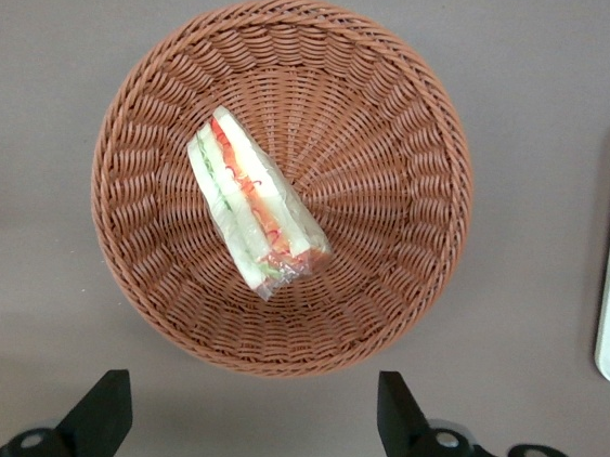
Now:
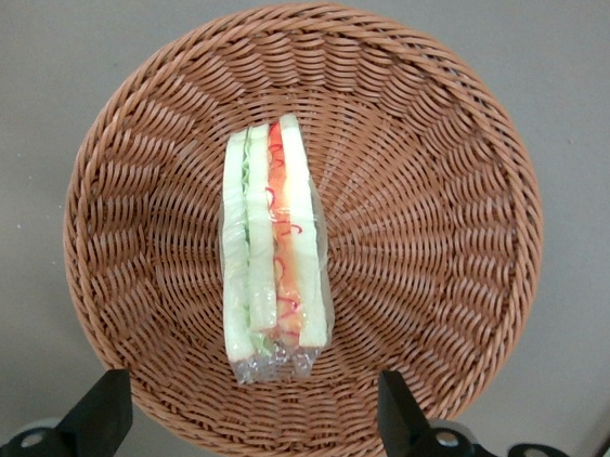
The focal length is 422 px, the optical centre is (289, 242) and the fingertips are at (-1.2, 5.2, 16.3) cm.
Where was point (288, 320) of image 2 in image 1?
[277, 244]
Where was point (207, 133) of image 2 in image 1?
[172, 153]
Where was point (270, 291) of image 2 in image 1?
[254, 230]
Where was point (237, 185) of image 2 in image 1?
[206, 176]
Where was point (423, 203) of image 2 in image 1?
[376, 143]
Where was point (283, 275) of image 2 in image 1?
[261, 218]
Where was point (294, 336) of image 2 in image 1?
[287, 253]
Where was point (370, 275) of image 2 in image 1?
[345, 213]
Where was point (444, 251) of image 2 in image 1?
[401, 180]
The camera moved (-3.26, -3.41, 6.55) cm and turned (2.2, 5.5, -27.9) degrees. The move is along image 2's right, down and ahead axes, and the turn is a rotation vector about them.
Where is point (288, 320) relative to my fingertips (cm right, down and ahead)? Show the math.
Same point in image 1: (277, 244)
Lens distortion: small
Without the rotation = (277, 244) rotated by (-2.2, -5.5, 27.9) degrees = (234, 244)
Parallax in y = 244 - 320 = -76 px
Pixels from centre = 244 - 242 = 2 px
Depth = (focal length × move down - pixels from centre × move ahead) / parallax = (422 × (-3.41) - 2 × 6.55) / (-76) = (-1439.02 - 13.1) / (-76) = -1452.12 / (-76) = 19.1 cm
Right of the camera = (x - centre x) × depth / focal length = (288 - 289) × 19.1 / 422 = 0.0 cm
Down from the camera = (y - centre y) × depth / focal length = (320 - 242) × 19.1 / 422 = 3.5 cm
From the fingertips = (right, down, depth) - fingertips = (0.0, 3.5, 19.1) - (-1.2, 5.2, 16.3) = (1.2, -1.7, 2.8) cm
Between the fingers? no
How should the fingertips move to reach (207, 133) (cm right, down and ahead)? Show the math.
Same point in image 1: (172, 153)
Lens distortion: small
Without the rotation = (172, 153) rotated by (-2.2, -5.5, 27.9) degrees = (183, 112)
Parallax in x = 183 - 207 = -24 px
Pixels from centre = 183 - 289 = -106 px
Depth = (focal length × move right - pixels from centre × move ahead) / parallax = (422 × (-3.26) - (-106) × 6.55) / (-24) = (-1375.72 - (-694.3)) / (-24) = -681.42 / (-24) = 28.4 cm
Right of the camera = (x - centre x) × depth / focal length = (207 - 289) × 28.4 / 422 = -5.5 cm
Down from the camera = (y - centre y) × depth / focal length = (133 - 242) × 28.4 / 422 = -7.3 cm
From the fingertips = (right, down, depth) - fingertips = (-5.5, -7.3, 28.4) - (-1.2, 5.2, 16.3) = (-4.3, -12.5, 12.1) cm
Between the fingers? no
